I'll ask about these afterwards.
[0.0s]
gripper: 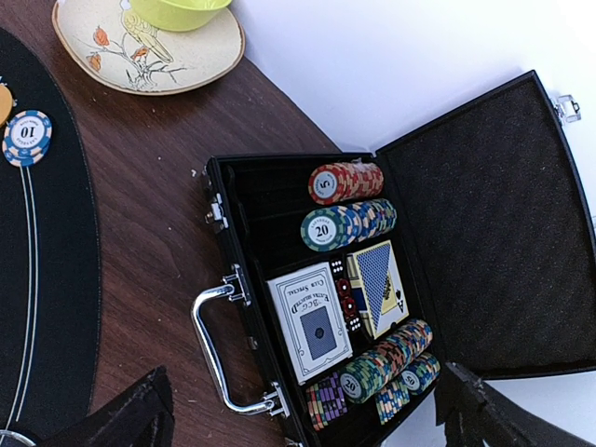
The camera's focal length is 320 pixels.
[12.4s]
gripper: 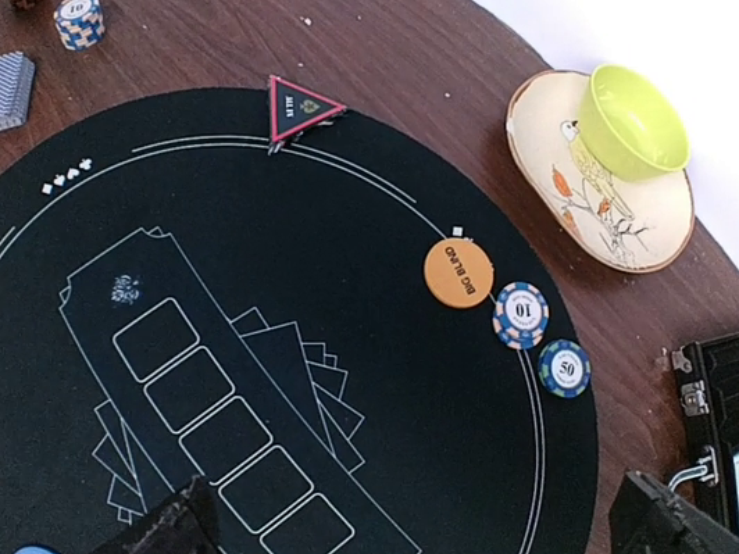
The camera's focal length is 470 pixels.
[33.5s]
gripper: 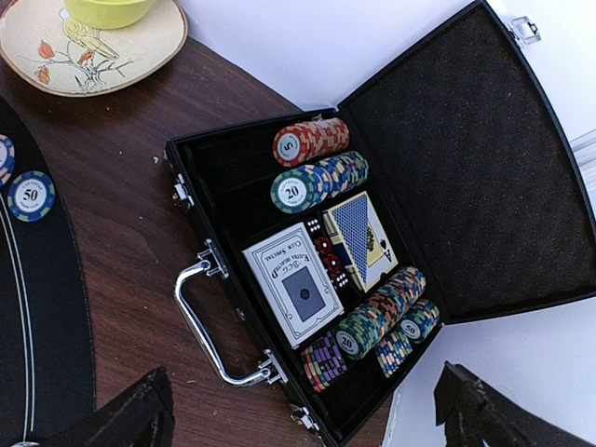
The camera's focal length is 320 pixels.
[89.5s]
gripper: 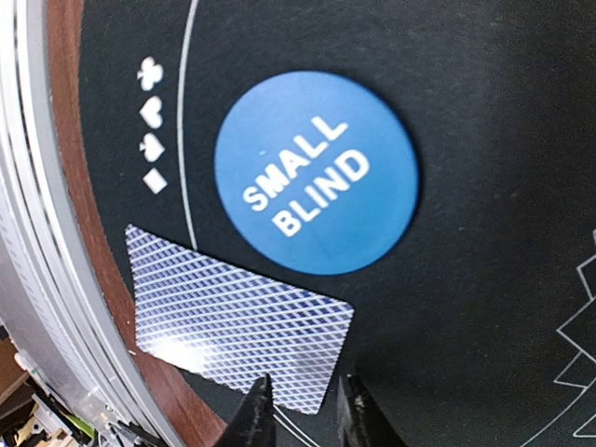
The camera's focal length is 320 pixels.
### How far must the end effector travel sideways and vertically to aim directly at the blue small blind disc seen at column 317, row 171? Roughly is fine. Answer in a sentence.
The planar move that aligns the end effector with the blue small blind disc seen at column 317, row 171 is 0 cm right and 7 cm up.

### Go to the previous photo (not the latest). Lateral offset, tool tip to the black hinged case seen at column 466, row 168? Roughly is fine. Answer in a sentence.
The lateral move that lines the hand up with the black hinged case seen at column 466, row 168 is 16 cm right.

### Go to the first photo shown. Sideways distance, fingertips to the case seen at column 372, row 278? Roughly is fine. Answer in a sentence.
The left/right displacement of the case seen at column 372, row 278 relative to the tool tip is 7 cm right.

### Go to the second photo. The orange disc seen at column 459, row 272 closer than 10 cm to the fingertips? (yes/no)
no

